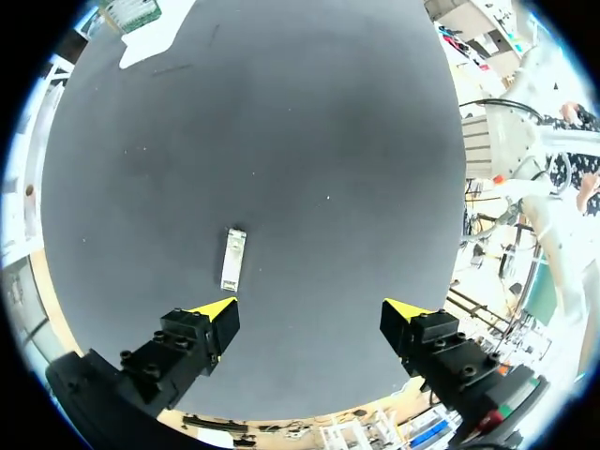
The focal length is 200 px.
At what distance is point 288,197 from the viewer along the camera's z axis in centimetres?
15.9

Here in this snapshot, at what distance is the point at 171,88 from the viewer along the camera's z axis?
117 mm

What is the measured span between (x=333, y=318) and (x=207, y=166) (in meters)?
0.185

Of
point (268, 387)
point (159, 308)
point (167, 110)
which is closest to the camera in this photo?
point (167, 110)

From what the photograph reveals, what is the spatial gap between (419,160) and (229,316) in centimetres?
22.1

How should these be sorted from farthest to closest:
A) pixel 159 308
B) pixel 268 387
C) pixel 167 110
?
pixel 268 387
pixel 159 308
pixel 167 110

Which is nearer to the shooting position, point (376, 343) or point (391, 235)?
point (391, 235)

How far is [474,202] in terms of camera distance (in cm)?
80.3

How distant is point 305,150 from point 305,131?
0.017 meters

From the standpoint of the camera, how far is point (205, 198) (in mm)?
145

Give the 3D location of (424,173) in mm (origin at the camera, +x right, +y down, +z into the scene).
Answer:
(126, -61, 185)

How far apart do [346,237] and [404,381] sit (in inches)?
12.29

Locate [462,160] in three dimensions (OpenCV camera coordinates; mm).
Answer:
(210, -94, 198)

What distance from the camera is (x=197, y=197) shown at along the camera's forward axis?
143 millimetres

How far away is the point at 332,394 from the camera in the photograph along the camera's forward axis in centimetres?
21.1

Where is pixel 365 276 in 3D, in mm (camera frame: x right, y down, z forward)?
(55, 46, 187)

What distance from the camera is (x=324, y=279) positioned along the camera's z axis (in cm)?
17.8

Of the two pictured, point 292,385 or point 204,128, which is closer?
point 204,128

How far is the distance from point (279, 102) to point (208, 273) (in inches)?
6.33

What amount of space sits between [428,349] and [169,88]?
263mm

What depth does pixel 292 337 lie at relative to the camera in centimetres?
18.1

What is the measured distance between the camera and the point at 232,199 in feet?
0.492

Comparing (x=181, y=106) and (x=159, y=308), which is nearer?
(x=181, y=106)
